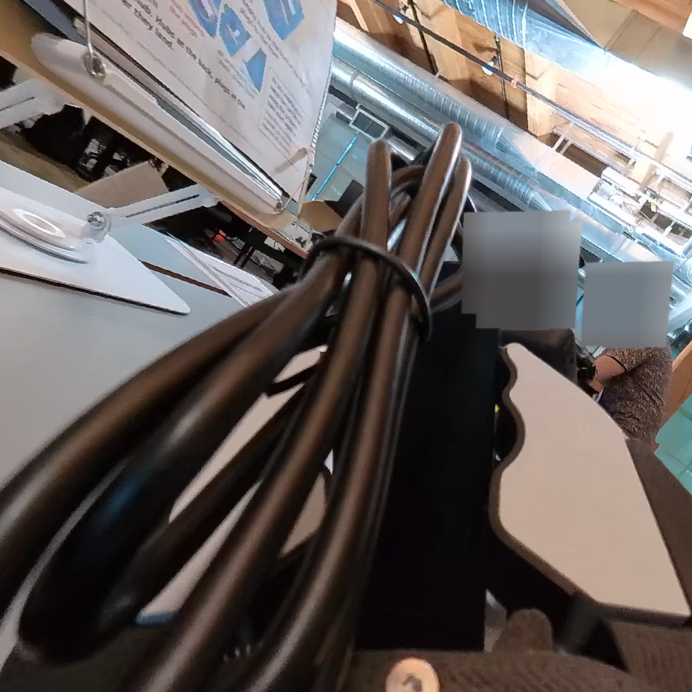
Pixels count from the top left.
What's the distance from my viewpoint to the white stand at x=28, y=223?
40.7 cm
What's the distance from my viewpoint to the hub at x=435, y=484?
10.7 cm
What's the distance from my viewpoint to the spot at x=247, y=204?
44.3 cm
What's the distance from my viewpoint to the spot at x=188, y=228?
267.9 cm
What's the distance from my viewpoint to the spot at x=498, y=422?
10.3 cm
